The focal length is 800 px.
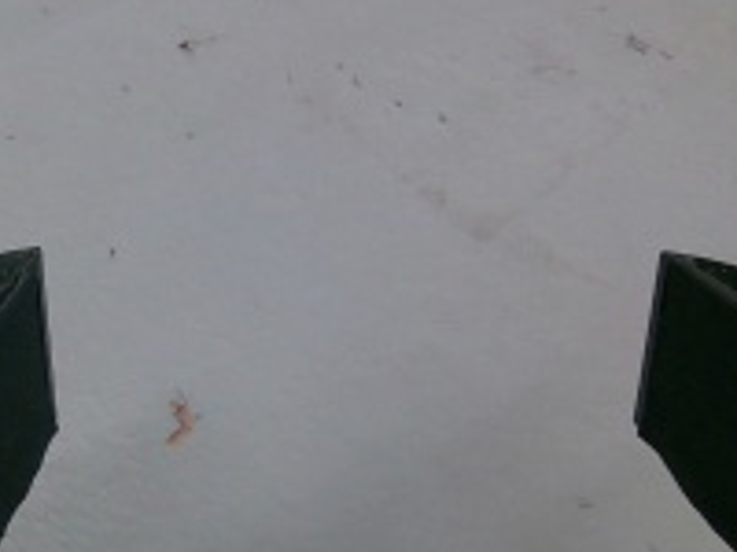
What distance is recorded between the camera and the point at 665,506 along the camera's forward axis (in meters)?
0.174

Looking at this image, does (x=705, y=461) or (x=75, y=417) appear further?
(x=75, y=417)

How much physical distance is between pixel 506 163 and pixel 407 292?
2.26 inches

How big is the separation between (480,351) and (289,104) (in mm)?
104

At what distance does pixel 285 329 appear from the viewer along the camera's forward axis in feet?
0.642

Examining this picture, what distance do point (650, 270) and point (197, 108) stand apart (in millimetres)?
140

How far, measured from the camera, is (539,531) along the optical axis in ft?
0.550

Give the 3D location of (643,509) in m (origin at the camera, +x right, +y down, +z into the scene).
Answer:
(0.055, 0.048, 0.173)

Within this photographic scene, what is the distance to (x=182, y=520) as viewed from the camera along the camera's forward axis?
16.3 centimetres

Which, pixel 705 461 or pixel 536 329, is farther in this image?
pixel 536 329

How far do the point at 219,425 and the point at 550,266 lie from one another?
0.094 metres

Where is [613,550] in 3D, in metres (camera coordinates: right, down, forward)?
(0.048, 0.054, 0.167)

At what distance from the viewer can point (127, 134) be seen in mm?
239

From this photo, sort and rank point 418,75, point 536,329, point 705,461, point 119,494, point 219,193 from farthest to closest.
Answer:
point 418,75 → point 219,193 → point 536,329 → point 119,494 → point 705,461

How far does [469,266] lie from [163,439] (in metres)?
0.089

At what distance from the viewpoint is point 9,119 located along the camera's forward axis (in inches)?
9.48

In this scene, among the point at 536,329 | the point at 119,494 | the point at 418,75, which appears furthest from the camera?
the point at 418,75

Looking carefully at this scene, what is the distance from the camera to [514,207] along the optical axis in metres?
0.227

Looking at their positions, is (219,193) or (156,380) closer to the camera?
(156,380)

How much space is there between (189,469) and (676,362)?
0.109 meters

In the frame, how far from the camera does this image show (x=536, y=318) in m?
0.202

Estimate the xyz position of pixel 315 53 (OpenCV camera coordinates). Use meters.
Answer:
(-0.019, -0.076, 0.269)

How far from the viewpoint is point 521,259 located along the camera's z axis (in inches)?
8.44
